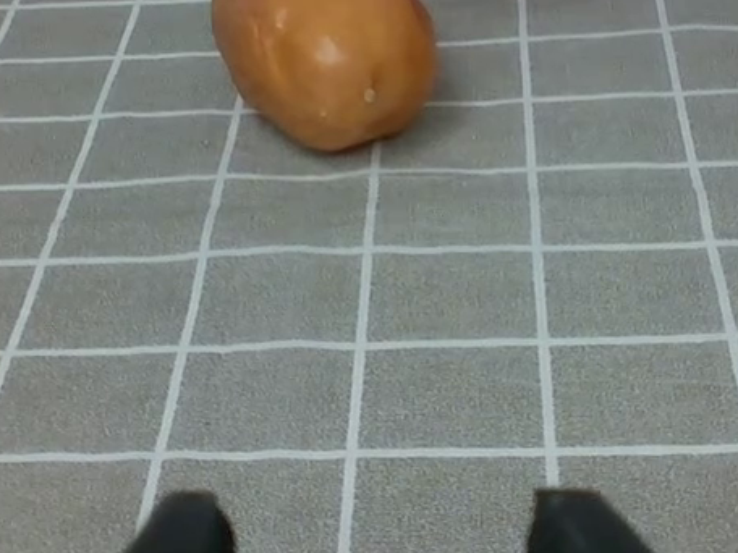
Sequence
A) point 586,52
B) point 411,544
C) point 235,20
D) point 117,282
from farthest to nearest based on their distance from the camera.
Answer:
point 586,52 > point 235,20 > point 117,282 > point 411,544

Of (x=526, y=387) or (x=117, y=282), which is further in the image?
(x=117, y=282)

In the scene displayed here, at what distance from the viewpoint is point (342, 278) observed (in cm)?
39.9

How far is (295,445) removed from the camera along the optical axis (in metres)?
0.351

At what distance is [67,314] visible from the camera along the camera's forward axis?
395mm

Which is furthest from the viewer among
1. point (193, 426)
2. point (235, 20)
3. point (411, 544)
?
point (235, 20)

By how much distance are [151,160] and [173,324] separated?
81 millimetres

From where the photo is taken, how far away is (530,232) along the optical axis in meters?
0.408

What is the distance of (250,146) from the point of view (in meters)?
0.453

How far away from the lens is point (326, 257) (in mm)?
406

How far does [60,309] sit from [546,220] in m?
0.137

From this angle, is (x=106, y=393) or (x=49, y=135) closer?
(x=106, y=393)

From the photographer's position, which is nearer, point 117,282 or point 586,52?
point 117,282

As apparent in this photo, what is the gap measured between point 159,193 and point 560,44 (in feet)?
0.480

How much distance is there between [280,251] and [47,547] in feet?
0.377

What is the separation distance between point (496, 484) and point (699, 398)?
56 millimetres

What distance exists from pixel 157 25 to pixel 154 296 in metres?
0.154

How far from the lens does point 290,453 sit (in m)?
0.349

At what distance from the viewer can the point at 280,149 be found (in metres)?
0.450

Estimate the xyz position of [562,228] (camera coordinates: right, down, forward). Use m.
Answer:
(0.054, -0.013, 0.408)

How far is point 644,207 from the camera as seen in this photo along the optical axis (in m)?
0.413

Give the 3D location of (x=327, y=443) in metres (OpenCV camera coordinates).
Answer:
(-0.010, 0.040, 0.350)

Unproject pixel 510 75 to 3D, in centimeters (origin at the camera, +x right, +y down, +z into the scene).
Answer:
(4.6, -6.6, 47.4)
